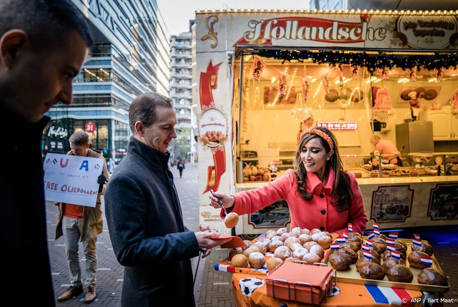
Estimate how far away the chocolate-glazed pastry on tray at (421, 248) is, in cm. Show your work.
Endpoints: (411, 246), (433, 252)
Actual size: about 18.0 cm
Size in the image = sqrt((433 - 411)^2 + (252 - 246)^2) = 23 px
Focal length: about 270 px
Depth = focal length * actual size / size in the image = 270 * 18.0 / 23 = 211.3 cm
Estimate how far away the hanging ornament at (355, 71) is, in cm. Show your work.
Endpoints: (354, 65), (355, 78)
Actual size: about 34.7 cm
Size in the image = sqrt((355 - 354)^2 + (78 - 65)^2) = 13 px
Depth = focal length * actual size / size in the image = 270 * 34.7 / 13 = 720.7 cm
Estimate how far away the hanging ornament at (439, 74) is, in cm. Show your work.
Endpoints: (438, 68), (438, 81)
Actual size: about 34.3 cm
Size in the image = 81 - 68 = 13 px
Depth = focal length * actual size / size in the image = 270 * 34.3 / 13 = 712.4 cm
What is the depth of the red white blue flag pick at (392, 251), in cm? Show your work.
Endpoints: (387, 245), (399, 257)
Actual size: about 12.7 cm
Size in the image = sqrt((399 - 387)^2 + (257 - 245)^2) = 17 px
Depth = focal length * actual size / size in the image = 270 * 12.7 / 17 = 201.7 cm
